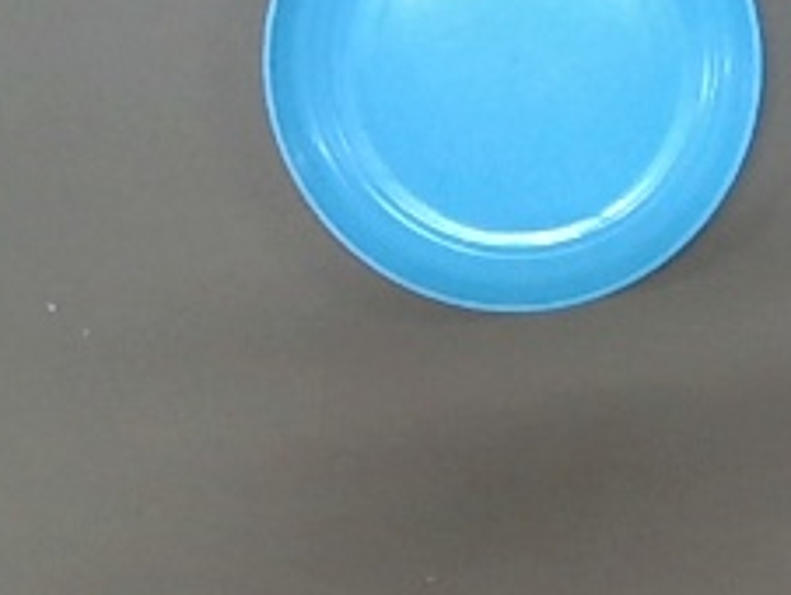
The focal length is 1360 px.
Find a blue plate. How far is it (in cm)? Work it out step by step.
Location: (512, 19)
Edge pixels: (267, 63), (761, 63)
Size in pixels = 761 - 267 = 494 px
Physical size ~ 19.6 cm
Depth = focal length * physical size / size in pixels = 1360 * 19.6 / 494 = 54.0 cm
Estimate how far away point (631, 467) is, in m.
0.591
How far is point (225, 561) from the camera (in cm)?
59.9
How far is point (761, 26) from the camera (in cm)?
56.0
